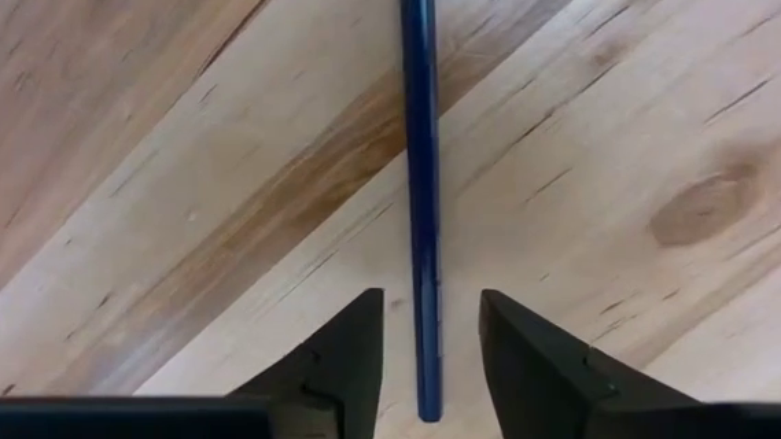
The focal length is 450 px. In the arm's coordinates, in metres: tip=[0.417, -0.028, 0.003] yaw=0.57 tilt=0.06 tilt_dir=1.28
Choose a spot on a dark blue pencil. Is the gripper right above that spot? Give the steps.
Dark blue pencil: pixel (423, 190)
Where the gripper would land: (434, 295)
Offset right in the image ≈ -0.004 m
Offset up in the image ≈ 0.029 m
Image right, in the arm's axes = (cos(yaw), sin(yaw)) = (cos(0.57), sin(0.57)) = (0.842, 0.540)
Image up, in the arm's axes = (-sin(yaw), cos(yaw)) = (-0.540, 0.842)
Move = offset right * image right + offset up * image up = -0.004 * (0.842, 0.540) + 0.029 * (-0.540, 0.842) = (-0.019, 0.022) m
Target = tip + move = (0.417, -0.028) + (-0.019, 0.022) = (0.398, -0.006) m
Length of the move = sqrt((-0.019)^2 + 0.022^2) = 0.029 m
Lined up (within 0.02 m)? 0.029 >= 0.02, so no
